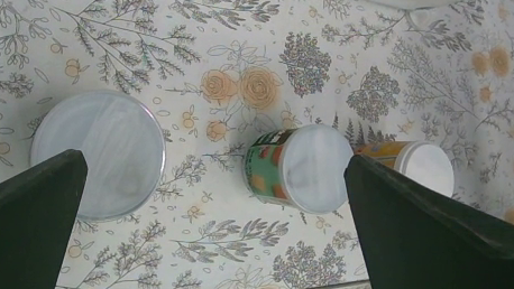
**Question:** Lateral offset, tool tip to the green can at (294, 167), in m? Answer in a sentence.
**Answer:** I need to move sideways to line up with the green can at (294, 167), and the move is 0.058 m to the right.

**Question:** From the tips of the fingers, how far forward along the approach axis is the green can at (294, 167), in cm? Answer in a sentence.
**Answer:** In the gripper's forward direction, the gap from the tips to the green can at (294, 167) measures 9.1 cm.

